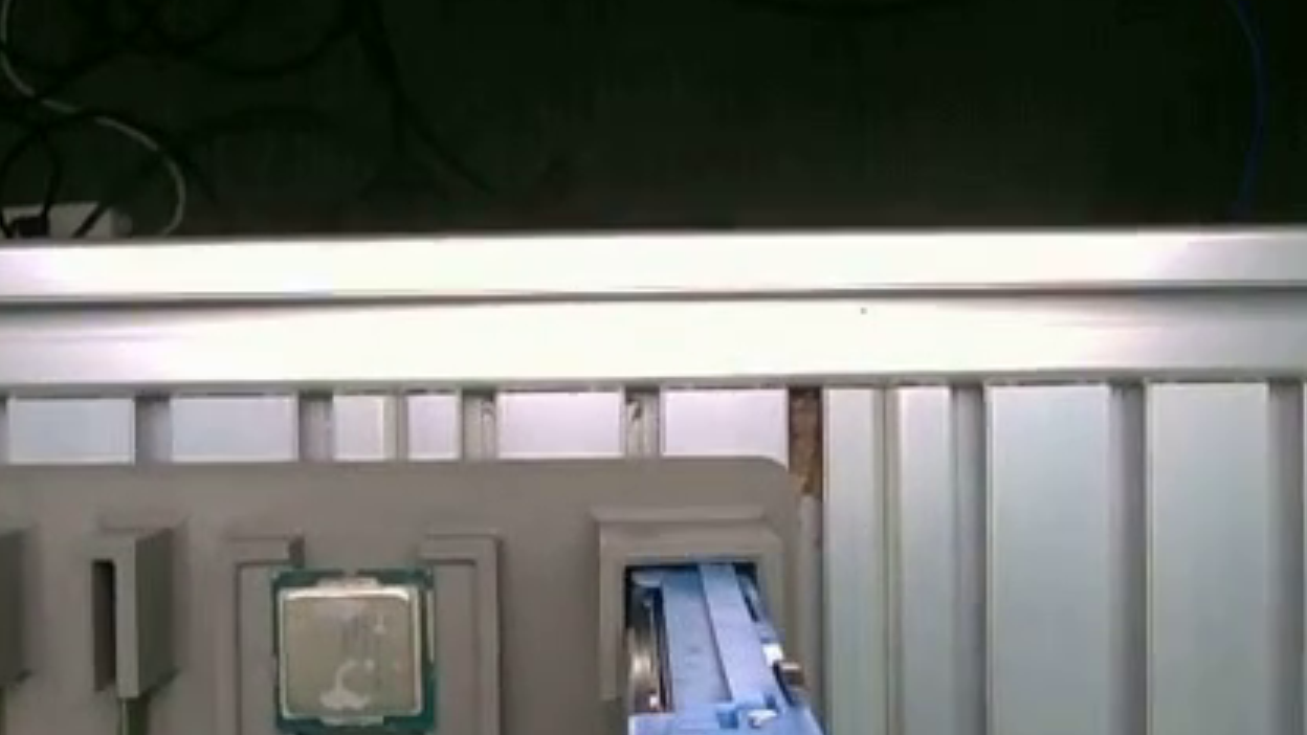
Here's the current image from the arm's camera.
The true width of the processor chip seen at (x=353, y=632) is 35 millimeters.
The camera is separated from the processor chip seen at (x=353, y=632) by 283 millimeters.
